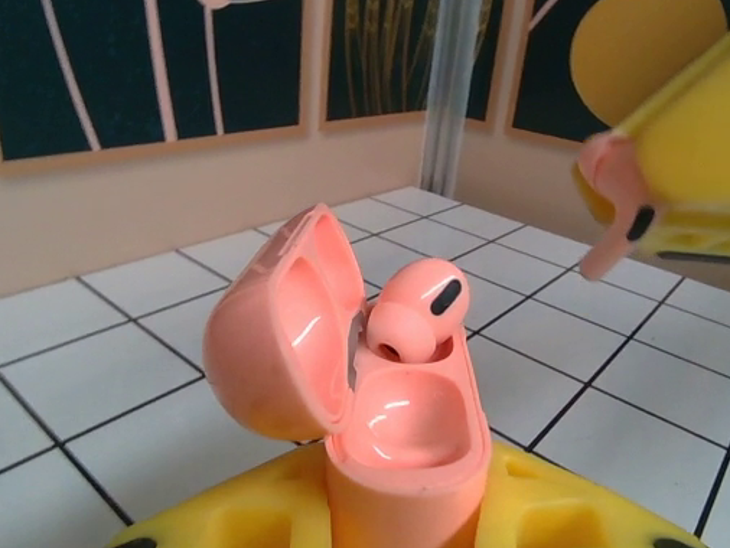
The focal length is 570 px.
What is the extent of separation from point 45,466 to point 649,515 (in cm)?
33.9

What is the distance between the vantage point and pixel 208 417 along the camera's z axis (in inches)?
14.41

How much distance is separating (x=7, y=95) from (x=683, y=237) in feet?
1.55

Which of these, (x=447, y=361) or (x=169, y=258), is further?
(x=169, y=258)

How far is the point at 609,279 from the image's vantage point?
2.006ft

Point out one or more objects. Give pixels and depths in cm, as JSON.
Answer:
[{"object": "open coral-pink charging case", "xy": [403, 453], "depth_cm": 7.4}, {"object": "seated bud", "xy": [413, 322], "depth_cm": 9.4}]

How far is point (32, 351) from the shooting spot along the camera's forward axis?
415 mm

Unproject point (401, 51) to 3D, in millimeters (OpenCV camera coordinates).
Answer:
(49, -295, 749)

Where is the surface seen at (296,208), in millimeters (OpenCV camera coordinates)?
(-83, -80, 700)

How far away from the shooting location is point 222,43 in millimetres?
551

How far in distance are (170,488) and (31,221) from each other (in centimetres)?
28.4

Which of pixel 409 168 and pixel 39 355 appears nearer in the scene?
pixel 39 355

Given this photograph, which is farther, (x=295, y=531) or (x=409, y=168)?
(x=409, y=168)

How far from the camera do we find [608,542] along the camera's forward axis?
0.06 m

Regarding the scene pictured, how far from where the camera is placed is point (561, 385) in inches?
16.76

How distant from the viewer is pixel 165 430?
35.2cm

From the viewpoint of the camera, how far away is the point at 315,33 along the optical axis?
0.63 meters

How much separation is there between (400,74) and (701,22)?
35.9 cm
